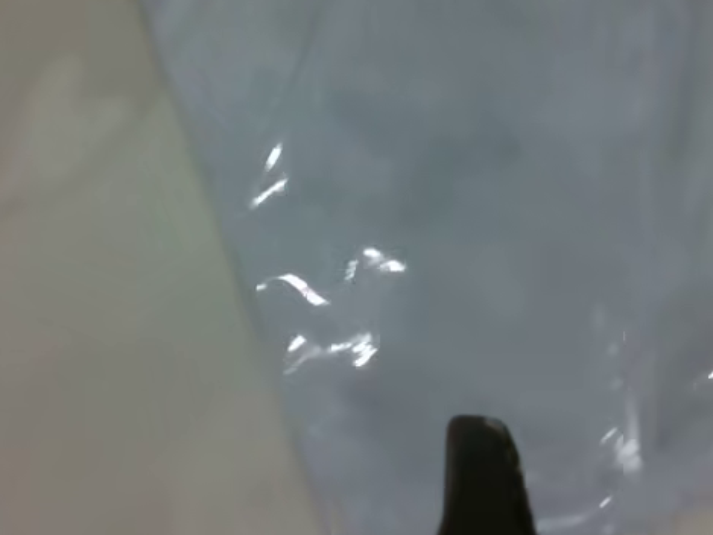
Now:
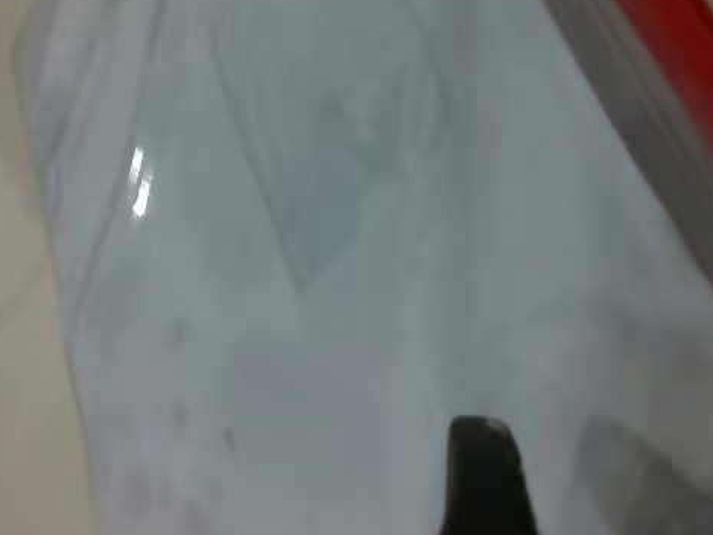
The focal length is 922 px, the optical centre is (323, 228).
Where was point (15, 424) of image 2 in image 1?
[145, 292]
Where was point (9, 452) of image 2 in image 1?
[138, 316]
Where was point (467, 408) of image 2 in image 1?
[657, 239]
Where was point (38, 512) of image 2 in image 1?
[179, 363]
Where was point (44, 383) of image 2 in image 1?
[181, 255]
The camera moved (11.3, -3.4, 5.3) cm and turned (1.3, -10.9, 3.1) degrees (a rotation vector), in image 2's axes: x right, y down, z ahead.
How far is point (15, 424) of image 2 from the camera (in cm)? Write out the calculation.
Same point in image 1: (145, 292)
Lens distortion: small
Without the rotation = (145, 292) rotated by (-1.3, 10.9, -3.1) degrees = (327, 316)
Shift in x = 327 - 15 = 312 px
Pixels from centre = 327 - 323 = 4 px
Depth = (focal length · move right - pixels from centre · move ahead) / shift = (922 · 11.3 - 4 · 5.3) / 312 = (10418.6 - 21.2) / 312 = 10397.4 / 312 = 33.3 cm
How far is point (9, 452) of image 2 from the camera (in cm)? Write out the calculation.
Same point in image 1: (138, 316)
Lens distortion: small
Without the rotation = (138, 316) rotated by (-1.3, 10.9, -3.1) degrees = (321, 340)
Shift in x = 321 - 9 = 312 px
Pixels from centre = 321 - 323 = -2 px
Depth = (focal length · move right - pixels from centre · move ahead) / shift = (922 · 11.3 - (-2) · 5.3) / 312 = (10418.6 - (-10.6)) / 312 = 10429.2 / 312 = 33.4 cm
